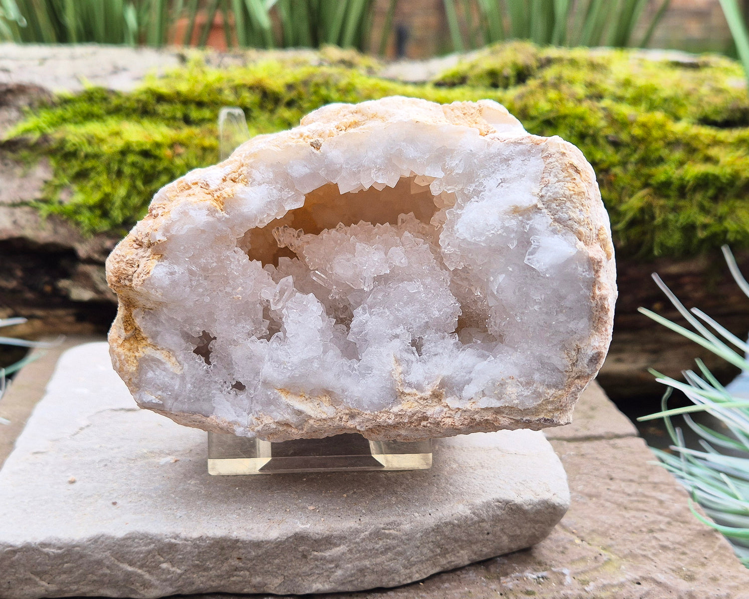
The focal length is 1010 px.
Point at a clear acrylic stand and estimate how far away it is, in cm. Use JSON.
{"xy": [301, 450], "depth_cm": 24.3}
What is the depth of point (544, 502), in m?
0.234
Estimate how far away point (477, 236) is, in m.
0.204
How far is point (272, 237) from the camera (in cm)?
23.0
